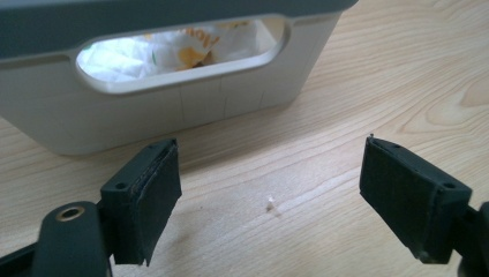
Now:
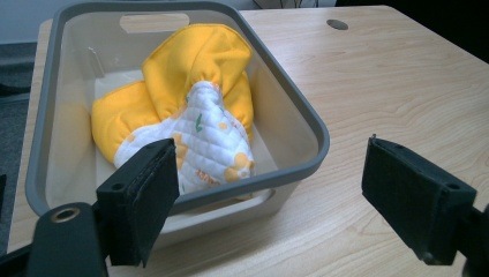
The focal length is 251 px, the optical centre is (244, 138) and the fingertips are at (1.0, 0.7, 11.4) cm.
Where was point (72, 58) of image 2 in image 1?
out of view
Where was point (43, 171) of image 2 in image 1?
out of view
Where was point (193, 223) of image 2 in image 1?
[167, 82]
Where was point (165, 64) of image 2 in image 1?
out of view
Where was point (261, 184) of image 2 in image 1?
[269, 7]
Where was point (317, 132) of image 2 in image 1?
out of view
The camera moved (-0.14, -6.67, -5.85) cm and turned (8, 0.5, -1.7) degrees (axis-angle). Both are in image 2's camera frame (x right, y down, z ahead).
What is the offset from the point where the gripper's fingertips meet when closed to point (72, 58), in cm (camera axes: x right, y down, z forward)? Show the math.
In image 1: out of view, so can't triangulate
Depth by eye ≈ 25.3 cm
Right of the camera ≈ -17.6 cm
Down from the camera ≈ -8.2 cm
From the fingertips = (right, down, depth) - fingertips = (-17.6, -8.2, 25.3) - (1.0, 0.7, 11.4) = (-18.6, -8.9, 13.9) cm
Between the fingers? no
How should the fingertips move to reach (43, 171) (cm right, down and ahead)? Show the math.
In image 1: out of view, so can't triangulate
Depth by eye ≈ 14.6 cm
Right of the camera ≈ -11.9 cm
Down from the camera ≈ 1.9 cm
From the fingertips = (right, down, depth) - fingertips = (-11.9, 1.9, 14.6) - (1.0, 0.7, 11.4) = (-12.9, 1.2, 3.2) cm
Between the fingers? no
